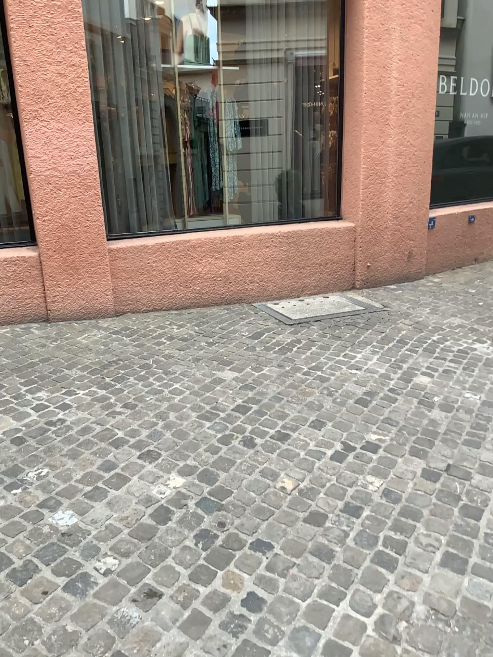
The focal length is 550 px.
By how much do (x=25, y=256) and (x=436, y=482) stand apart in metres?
3.32

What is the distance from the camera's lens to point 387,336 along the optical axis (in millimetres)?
4070

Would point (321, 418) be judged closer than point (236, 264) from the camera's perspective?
Yes

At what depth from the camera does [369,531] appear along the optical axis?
213 cm

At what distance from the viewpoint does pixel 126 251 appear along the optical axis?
177 inches

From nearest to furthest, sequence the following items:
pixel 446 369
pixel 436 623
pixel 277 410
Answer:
pixel 436 623 → pixel 277 410 → pixel 446 369

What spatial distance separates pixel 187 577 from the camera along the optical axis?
6.18ft

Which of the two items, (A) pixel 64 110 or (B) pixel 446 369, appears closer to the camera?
(B) pixel 446 369

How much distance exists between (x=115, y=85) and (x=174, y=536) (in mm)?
3961

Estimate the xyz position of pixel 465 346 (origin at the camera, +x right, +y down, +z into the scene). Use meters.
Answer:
(1.56, 0.18, 3.90)

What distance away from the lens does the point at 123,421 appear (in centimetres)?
283

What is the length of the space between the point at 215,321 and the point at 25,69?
7.53 feet

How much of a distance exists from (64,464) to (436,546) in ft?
5.25

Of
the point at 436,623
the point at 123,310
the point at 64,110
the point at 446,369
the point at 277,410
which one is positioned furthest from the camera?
the point at 123,310

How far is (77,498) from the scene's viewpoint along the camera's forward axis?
2.24 meters

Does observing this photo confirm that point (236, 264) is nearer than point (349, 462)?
No

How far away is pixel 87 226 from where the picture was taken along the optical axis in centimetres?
425

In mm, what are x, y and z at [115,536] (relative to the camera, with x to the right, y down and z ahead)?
(-487, 807, 2049)

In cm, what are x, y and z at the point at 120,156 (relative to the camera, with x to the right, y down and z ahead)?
(-110, -146, 484)

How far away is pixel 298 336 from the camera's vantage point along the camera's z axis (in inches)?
159

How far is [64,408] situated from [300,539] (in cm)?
152

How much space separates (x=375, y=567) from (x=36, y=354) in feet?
8.48

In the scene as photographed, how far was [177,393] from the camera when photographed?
3148 millimetres
